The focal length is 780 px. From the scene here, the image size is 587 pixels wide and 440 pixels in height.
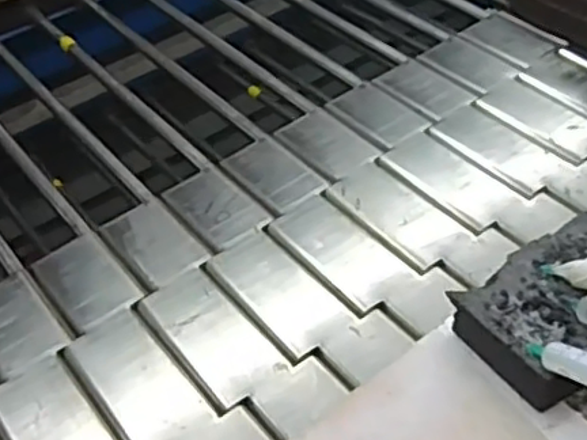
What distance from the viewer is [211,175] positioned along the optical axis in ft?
2.340

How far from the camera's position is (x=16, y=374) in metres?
0.572

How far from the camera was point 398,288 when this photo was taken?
1.989 feet

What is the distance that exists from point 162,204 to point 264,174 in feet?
0.312

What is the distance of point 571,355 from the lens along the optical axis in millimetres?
415

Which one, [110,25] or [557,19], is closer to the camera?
[557,19]

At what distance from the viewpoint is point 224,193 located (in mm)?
692

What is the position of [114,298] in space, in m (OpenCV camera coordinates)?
(-0.141, 0.062, 0.617)

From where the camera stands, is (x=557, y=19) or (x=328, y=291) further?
(x=557, y=19)

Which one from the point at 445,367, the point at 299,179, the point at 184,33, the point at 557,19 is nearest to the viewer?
the point at 445,367

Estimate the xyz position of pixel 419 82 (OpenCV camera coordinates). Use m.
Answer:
(0.129, -0.142, 0.802)

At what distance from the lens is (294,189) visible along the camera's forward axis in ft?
2.277

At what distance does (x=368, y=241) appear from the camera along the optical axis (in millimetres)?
643

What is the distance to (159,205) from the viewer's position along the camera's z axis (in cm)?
69.3

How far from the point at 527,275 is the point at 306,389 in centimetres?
17.0

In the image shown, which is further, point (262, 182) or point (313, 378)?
point (262, 182)

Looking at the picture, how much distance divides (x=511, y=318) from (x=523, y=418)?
5.9 cm

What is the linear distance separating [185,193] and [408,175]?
0.654 ft

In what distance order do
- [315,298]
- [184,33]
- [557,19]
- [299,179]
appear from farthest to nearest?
[184,33], [557,19], [299,179], [315,298]

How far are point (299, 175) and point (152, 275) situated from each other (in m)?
0.164

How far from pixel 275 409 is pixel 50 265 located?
0.781ft

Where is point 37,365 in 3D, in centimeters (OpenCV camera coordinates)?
(-18.9, 10.8, 57.7)

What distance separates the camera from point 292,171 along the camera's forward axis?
2.330 feet
